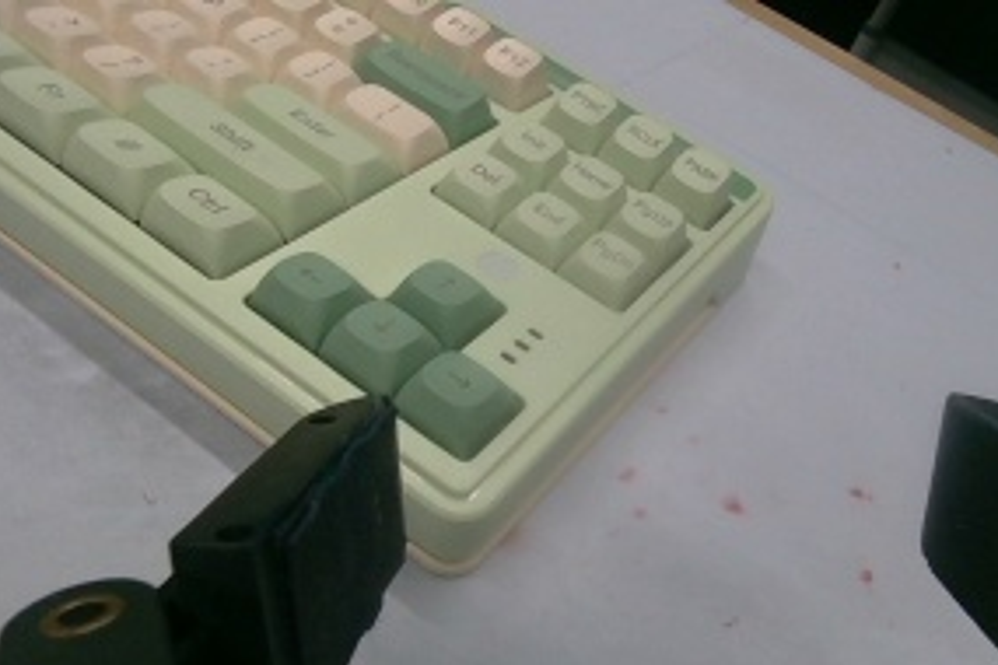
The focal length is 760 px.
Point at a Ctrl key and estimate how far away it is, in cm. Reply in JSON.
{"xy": [201, 218], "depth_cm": 15.4}
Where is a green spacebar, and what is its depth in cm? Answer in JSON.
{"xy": [232, 152], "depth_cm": 16.7}
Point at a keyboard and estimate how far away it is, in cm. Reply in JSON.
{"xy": [351, 201], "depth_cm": 17.8}
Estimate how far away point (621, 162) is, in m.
0.210
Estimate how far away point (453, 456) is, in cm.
14.4
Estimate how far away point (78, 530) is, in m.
0.135
